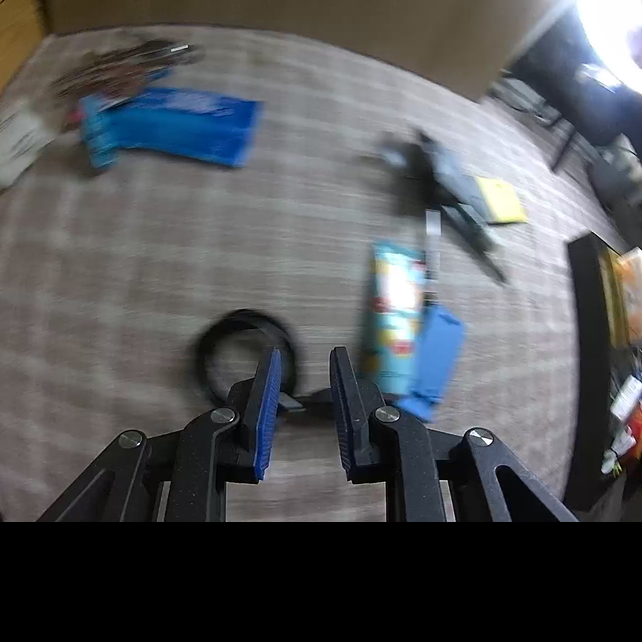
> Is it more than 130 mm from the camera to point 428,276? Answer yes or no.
Yes.
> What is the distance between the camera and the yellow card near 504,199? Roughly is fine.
Estimated at 275 mm.
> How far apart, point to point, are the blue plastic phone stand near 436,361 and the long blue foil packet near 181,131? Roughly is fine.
Estimated: 230 mm.
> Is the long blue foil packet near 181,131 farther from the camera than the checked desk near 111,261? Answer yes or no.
Yes.
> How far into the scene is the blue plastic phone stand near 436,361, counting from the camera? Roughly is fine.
Looks like 186 mm.
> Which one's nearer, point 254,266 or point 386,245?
Looks like point 254,266.
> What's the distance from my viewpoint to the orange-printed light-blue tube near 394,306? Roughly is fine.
The depth is 182 mm.
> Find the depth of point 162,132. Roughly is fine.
It's about 175 mm away.
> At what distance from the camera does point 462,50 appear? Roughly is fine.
Roughly 272 mm.
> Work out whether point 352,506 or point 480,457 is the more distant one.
It would be point 352,506.
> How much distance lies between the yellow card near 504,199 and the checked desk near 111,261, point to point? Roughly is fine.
340 mm
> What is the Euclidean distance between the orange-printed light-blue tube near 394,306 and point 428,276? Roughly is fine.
It comes to 43 mm.
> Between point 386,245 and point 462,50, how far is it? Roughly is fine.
About 278 mm apart.
